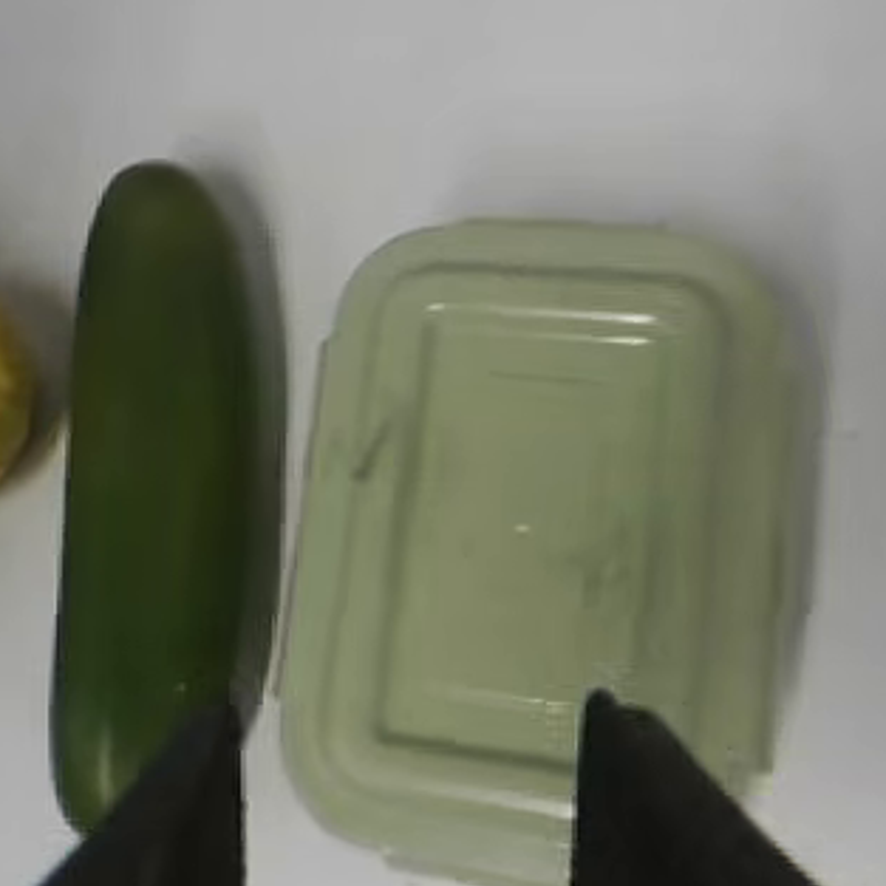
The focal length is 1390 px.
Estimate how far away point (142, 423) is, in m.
0.35
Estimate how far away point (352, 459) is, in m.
0.31
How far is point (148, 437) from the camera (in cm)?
34.6
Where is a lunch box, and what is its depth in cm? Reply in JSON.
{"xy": [536, 550], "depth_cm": 30.0}
